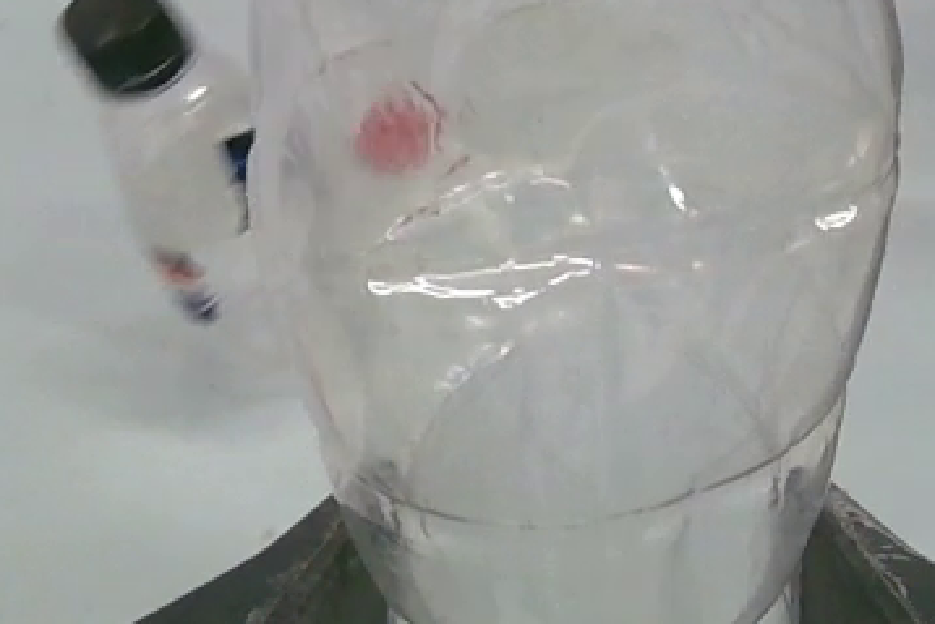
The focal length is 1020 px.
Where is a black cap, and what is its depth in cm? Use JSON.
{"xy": [121, 30], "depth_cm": 27.2}
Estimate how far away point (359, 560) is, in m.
0.119
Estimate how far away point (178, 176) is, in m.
0.300
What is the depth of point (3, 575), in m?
0.366
